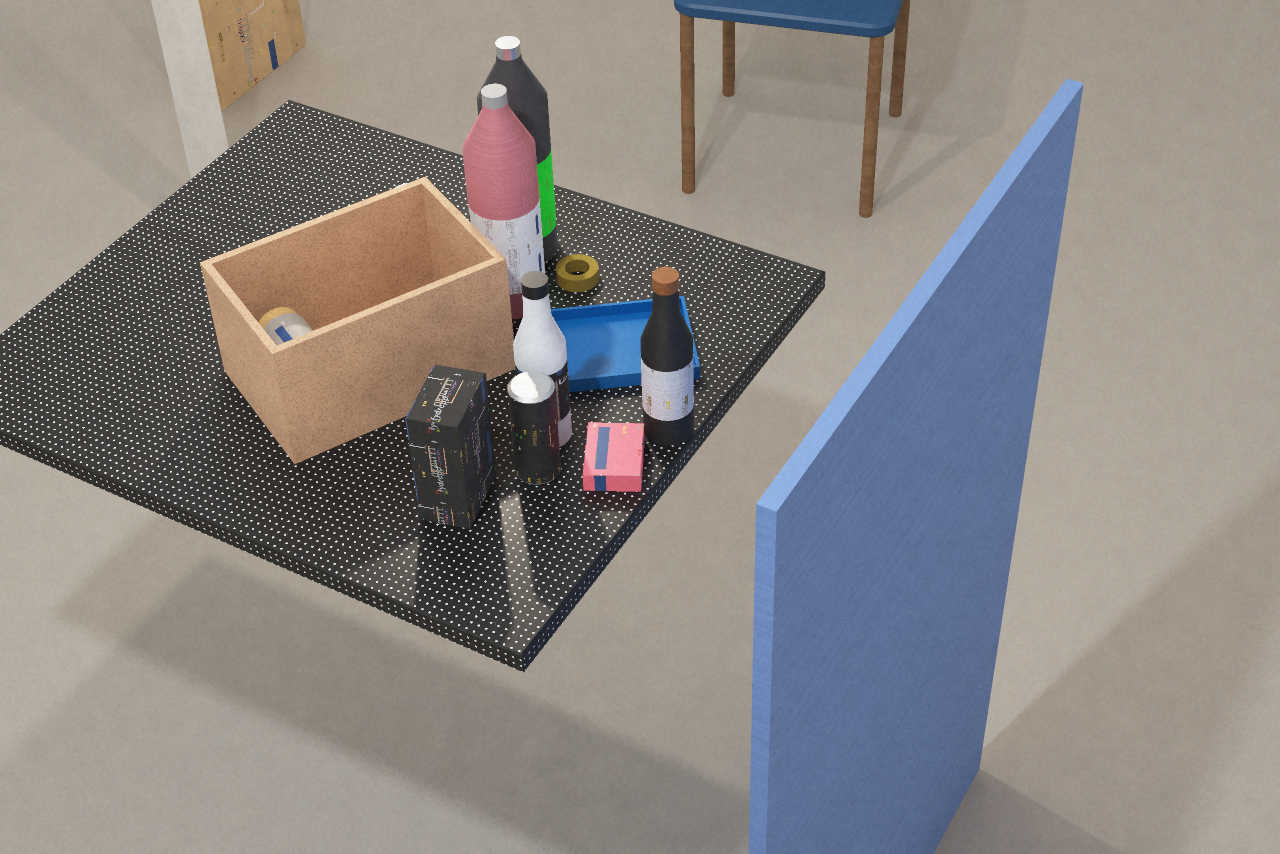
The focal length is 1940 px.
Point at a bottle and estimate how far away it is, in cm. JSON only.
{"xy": [505, 189], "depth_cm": 231.6}
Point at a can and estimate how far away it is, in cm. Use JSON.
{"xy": [534, 427], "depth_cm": 216.5}
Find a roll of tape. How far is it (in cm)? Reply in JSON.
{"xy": [577, 280], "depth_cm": 247.5}
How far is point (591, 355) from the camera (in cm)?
239.1
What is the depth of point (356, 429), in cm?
229.0
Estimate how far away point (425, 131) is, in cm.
431.2
